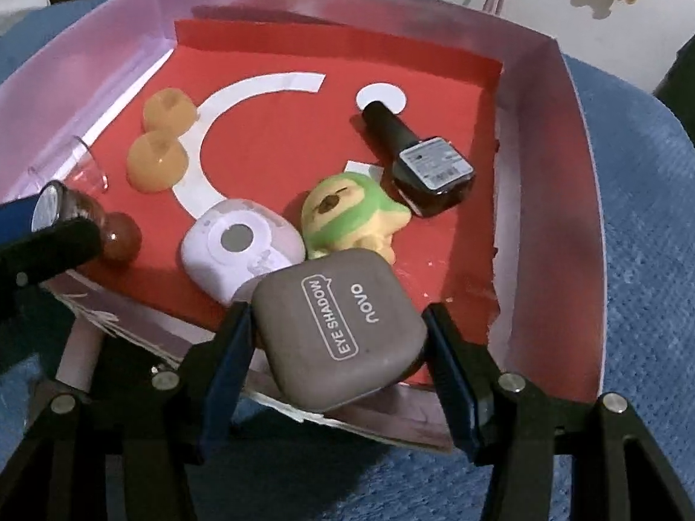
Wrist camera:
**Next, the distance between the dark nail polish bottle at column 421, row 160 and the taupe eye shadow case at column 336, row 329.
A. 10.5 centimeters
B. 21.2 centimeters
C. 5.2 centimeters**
A

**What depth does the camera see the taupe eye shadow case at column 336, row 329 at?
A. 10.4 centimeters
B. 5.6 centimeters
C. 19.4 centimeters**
A

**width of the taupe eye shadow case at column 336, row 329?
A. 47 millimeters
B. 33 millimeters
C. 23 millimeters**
A

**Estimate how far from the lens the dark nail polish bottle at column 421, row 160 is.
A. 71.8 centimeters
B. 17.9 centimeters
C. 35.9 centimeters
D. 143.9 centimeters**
B

